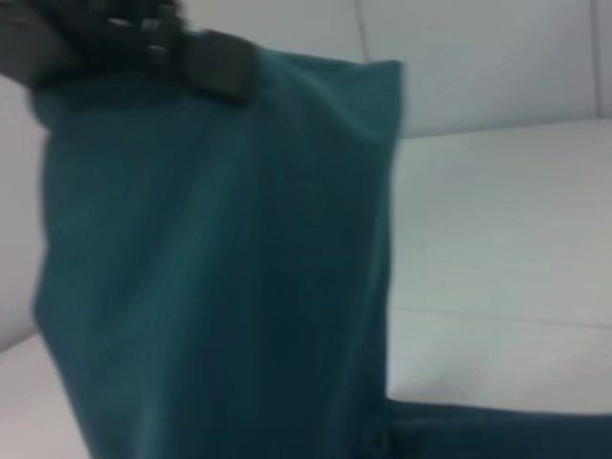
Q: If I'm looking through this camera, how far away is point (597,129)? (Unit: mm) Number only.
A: 837
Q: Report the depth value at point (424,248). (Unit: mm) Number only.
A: 581
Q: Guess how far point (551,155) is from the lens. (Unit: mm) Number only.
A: 775
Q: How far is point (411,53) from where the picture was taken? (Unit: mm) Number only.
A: 1027
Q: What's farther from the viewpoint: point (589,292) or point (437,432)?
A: point (589,292)
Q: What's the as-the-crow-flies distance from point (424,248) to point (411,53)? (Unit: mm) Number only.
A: 559
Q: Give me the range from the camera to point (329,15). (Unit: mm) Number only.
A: 1007
